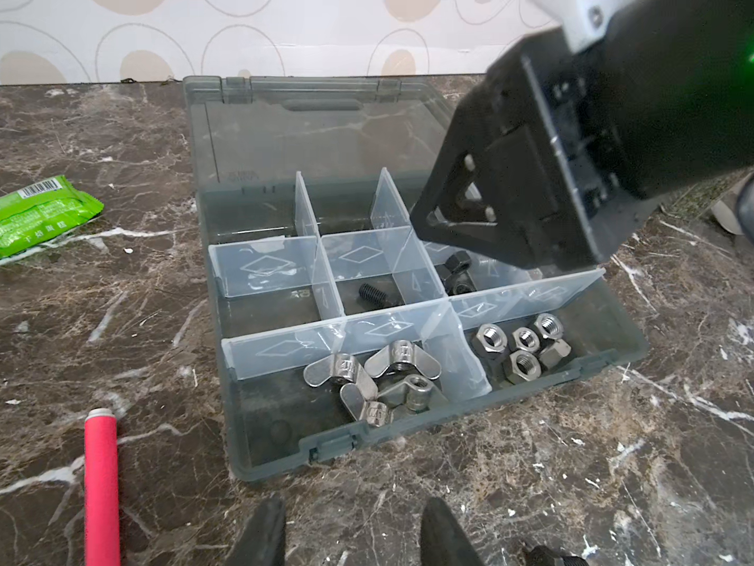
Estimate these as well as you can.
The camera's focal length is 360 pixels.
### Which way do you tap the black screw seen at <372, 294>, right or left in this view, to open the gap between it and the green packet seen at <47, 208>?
right

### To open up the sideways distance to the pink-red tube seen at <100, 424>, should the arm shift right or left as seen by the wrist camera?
right

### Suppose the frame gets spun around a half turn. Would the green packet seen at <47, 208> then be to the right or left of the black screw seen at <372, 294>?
right

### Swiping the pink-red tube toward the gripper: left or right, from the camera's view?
right

